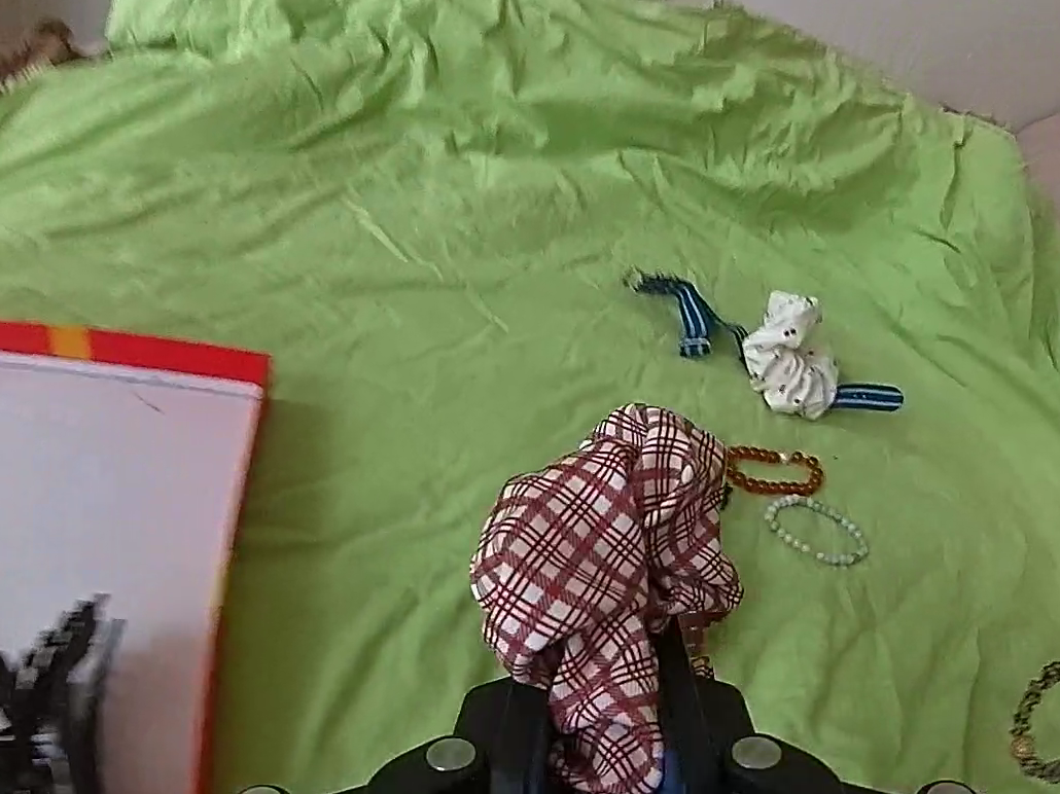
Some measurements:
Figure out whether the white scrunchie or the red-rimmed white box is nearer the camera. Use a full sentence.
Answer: When the red-rimmed white box and the white scrunchie are compared by distance to the camera, the closer is the red-rimmed white box.
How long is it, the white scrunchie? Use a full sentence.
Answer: From one end to the other, the white scrunchie is roughly 0.088 metres.
